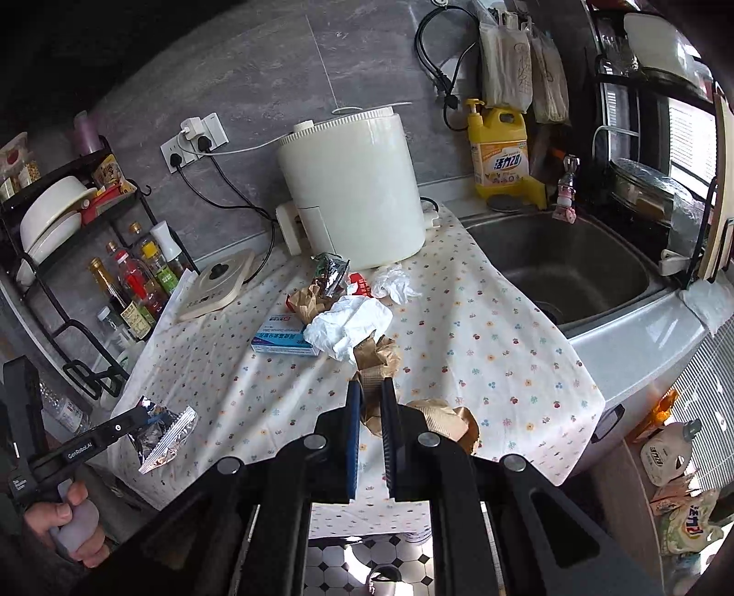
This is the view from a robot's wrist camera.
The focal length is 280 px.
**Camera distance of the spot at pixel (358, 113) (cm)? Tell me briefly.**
Maybe 32 cm.

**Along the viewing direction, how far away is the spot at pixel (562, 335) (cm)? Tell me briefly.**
27 cm, roughly.

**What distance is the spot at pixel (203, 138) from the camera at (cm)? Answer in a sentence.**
The spot at pixel (203, 138) sits about 47 cm away.

